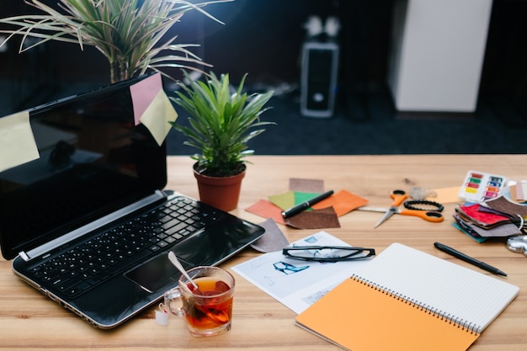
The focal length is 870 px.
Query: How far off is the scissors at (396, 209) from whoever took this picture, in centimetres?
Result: It's 155.5 cm away.
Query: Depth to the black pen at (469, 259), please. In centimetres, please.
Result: About 138.6 cm from the camera.
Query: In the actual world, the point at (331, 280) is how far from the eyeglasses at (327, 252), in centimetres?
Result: Approximately 7.9 cm.
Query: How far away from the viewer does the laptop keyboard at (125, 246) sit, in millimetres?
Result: Its depth is about 1380 mm.
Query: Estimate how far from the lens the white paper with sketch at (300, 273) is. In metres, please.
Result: 1.351 m from the camera.
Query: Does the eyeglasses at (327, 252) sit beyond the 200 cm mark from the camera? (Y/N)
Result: N
